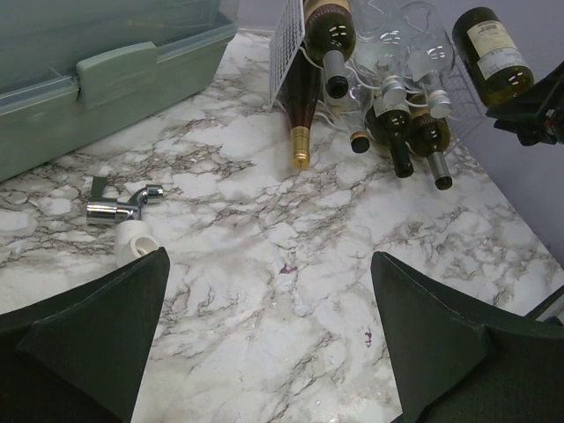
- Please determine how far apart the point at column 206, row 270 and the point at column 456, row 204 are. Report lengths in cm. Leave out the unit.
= 50.5
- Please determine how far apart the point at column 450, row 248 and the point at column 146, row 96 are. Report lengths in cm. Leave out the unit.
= 52.9
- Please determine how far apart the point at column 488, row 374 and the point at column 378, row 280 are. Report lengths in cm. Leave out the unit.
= 7.4
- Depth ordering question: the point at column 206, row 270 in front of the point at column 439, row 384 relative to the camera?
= no
